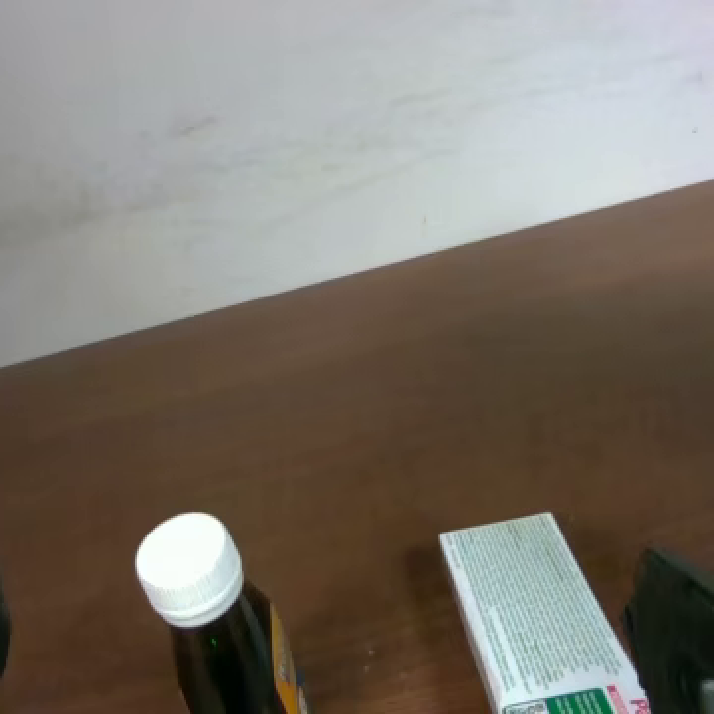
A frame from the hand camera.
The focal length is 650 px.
Query: Which is closer, the white-and-green cardboard box located at [552, 661] or the white cap located at [187, 554], to the gripper fingertips?
Result: The white cap
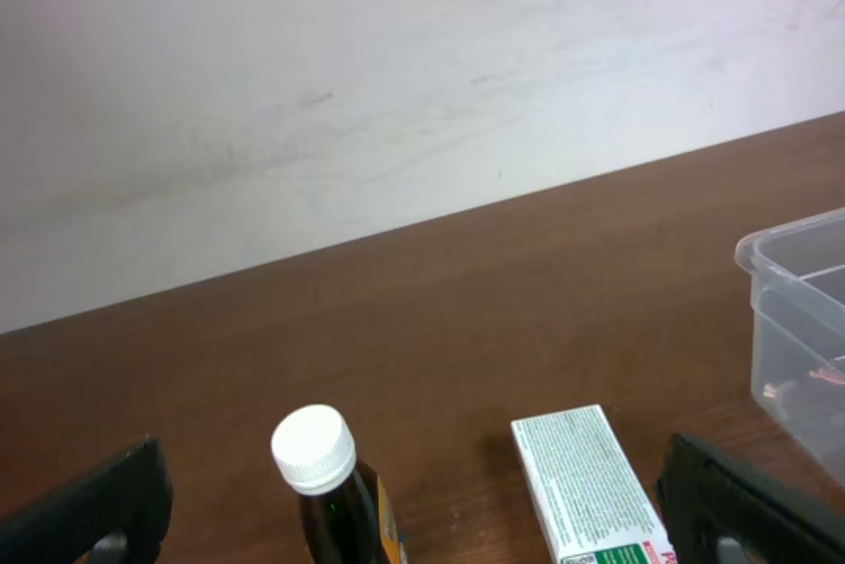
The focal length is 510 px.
Query: Which is closer, the white cap located at [312, 437] or the bottle located at [349, 525], to the gripper fingertips?
Result: The white cap
